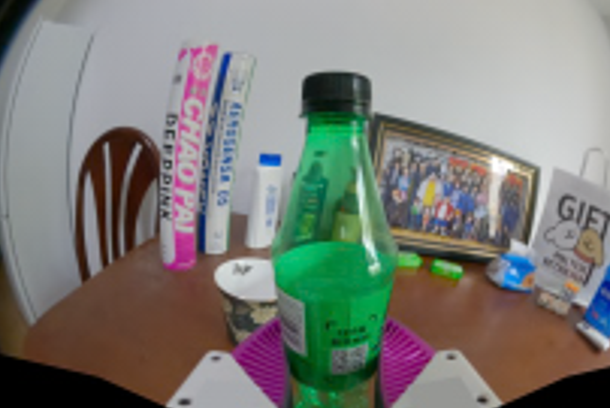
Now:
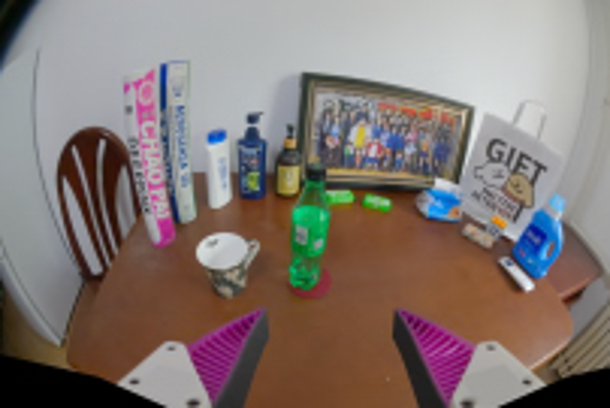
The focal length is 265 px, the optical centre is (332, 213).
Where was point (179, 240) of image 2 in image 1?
[198, 268]
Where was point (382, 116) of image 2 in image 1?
[452, 172]
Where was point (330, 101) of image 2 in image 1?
[400, 149]
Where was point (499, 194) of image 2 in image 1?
[571, 257]
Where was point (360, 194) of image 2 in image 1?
[428, 259]
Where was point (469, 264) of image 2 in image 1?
[551, 331]
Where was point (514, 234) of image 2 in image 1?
[586, 299]
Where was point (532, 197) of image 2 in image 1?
[602, 254]
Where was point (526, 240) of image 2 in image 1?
[600, 299]
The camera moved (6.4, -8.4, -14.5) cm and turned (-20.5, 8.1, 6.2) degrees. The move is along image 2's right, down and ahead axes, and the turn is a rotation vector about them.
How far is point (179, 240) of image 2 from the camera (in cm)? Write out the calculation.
Match in image 1: (198, 268)
Lens distortion: too large to triangulate
Depth by eye ≈ 55.3 cm
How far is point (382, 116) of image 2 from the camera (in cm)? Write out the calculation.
Match in image 1: (452, 172)
Lens distortion: too large to triangulate
Depth by eye ≈ 78.5 cm
